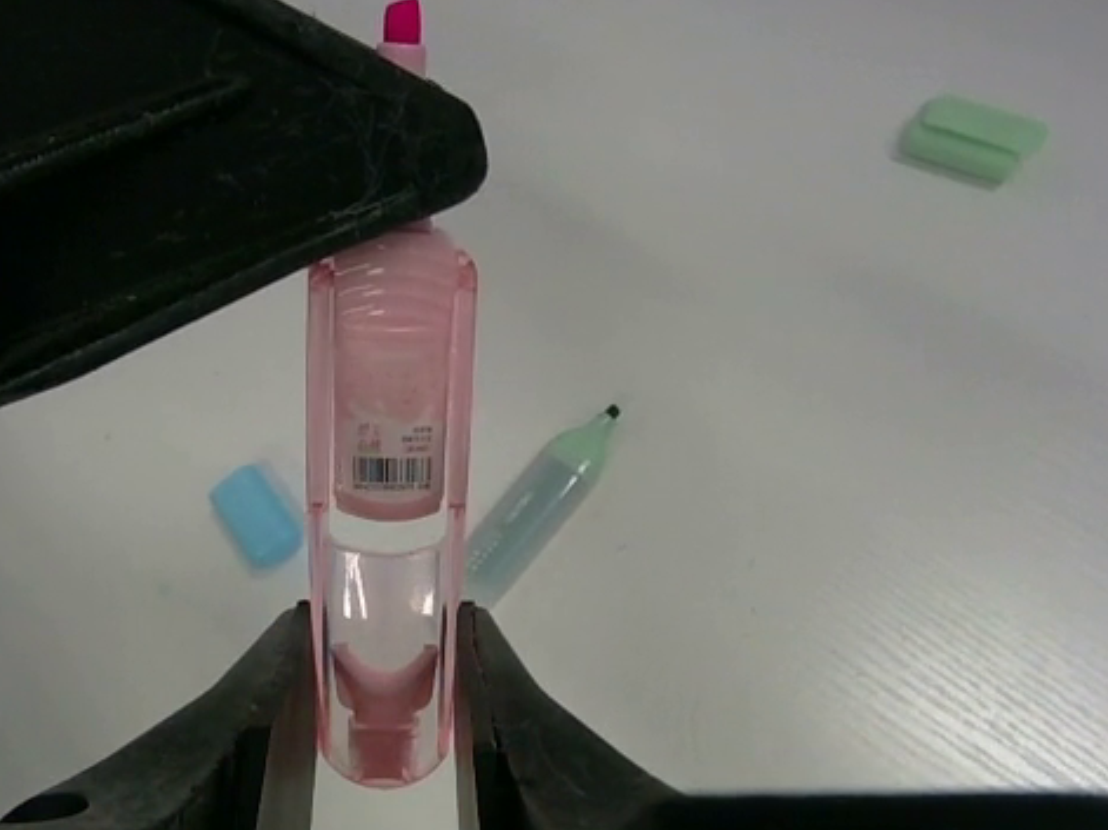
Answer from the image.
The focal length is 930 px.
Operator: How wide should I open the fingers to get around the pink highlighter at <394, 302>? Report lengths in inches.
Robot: I'd say 1.0 inches.
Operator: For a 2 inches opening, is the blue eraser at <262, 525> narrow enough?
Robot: Yes.
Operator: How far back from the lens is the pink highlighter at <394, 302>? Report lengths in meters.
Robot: 0.133 meters from the camera.
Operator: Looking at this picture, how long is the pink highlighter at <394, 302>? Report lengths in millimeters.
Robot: Looks like 85 millimeters.
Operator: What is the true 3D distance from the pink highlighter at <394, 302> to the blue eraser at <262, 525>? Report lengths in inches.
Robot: Looks like 9.6 inches.
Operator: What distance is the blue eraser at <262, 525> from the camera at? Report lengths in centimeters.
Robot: Around 36.8 centimeters.
